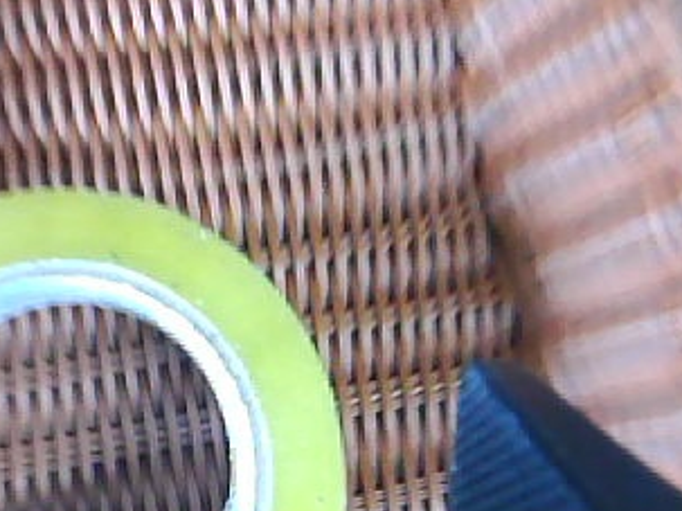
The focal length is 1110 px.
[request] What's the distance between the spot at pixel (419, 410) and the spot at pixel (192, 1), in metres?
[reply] Estimated: 0.114 m.
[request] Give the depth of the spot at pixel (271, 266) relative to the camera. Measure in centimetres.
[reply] Close to 26.6 cm.
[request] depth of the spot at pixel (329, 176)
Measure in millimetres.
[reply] It's roughly 270 mm from the lens.
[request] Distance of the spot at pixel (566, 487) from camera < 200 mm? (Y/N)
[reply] Y
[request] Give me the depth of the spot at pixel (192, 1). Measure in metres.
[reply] About 0.269 m from the camera.
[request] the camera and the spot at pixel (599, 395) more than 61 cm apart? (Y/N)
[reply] N
